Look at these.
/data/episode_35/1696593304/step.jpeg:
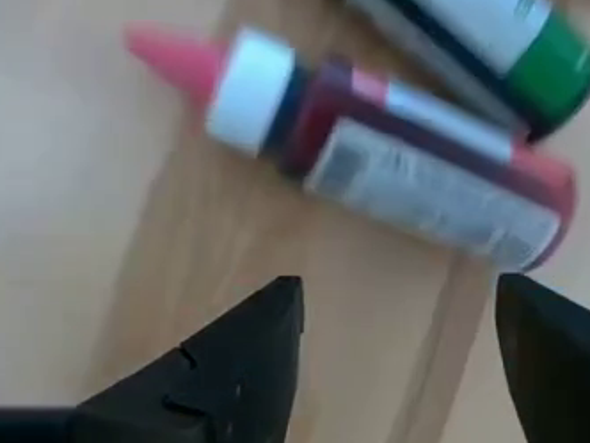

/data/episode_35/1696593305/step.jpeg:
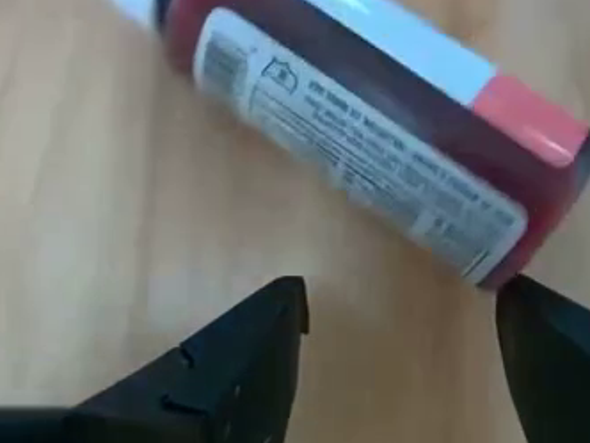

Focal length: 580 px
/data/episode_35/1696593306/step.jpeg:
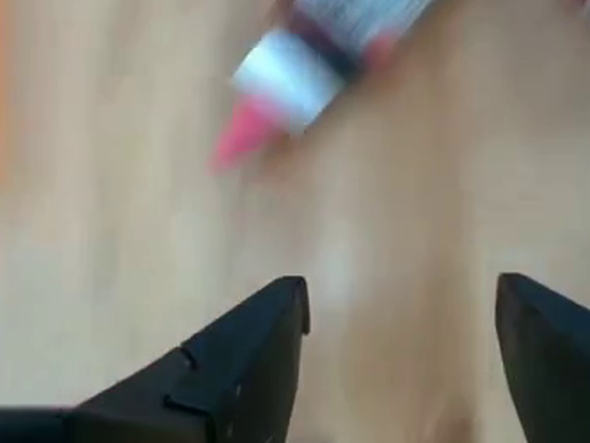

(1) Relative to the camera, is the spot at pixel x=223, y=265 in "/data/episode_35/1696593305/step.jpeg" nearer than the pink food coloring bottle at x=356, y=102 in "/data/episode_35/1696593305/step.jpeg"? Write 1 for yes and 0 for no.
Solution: 0
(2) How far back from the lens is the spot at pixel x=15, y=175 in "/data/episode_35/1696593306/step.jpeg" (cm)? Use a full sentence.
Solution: Along the camera's viewing axis, the spot at pixel x=15, y=175 in "/data/episode_35/1696593306/step.jpeg" is 21.9 cm out.
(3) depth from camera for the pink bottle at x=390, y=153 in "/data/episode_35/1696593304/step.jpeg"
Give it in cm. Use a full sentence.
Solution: The pink bottle at x=390, y=153 in "/data/episode_35/1696593304/step.jpeg" is at a depth of 13.4 cm.
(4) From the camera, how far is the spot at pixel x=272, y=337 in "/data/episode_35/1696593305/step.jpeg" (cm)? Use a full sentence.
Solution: Seen from the camera, the spot at pixel x=272, y=337 in "/data/episode_35/1696593305/step.jpeg" lies at a depth of 8.3 cm.
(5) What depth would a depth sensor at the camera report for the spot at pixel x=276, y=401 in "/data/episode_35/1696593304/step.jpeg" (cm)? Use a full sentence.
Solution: Seen from the camera, the spot at pixel x=276, y=401 in "/data/episode_35/1696593304/step.jpeg" lies at a depth of 8.7 cm.
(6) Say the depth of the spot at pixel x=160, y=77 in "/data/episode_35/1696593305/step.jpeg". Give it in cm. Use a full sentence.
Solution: From where the picture was taken, the spot at pixel x=160, y=77 in "/data/episode_35/1696593305/step.jpeg" is about 13.4 cm away.
